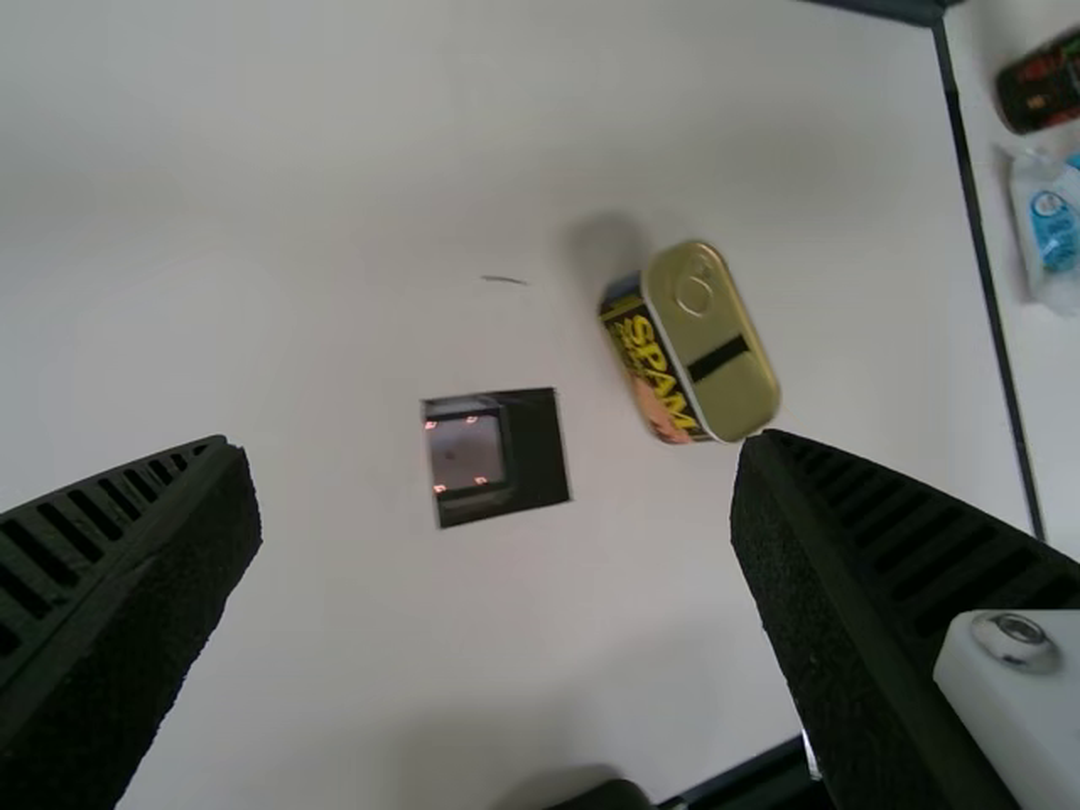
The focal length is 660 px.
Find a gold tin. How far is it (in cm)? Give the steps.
Location: (677, 321)
Opposite edges: (650, 264), (729, 442)
Size in pixels = √((729 − 650)² + (442 − 264)²) = 195 px
Real size ≈ 9.6 cm
Depth = focal length × real size ÷ size in pixels = 660 × 9.6 ÷ 195 = 32.5 cm
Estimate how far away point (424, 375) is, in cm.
31.9
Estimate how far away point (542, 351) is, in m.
0.349
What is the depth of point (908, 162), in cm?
50.4
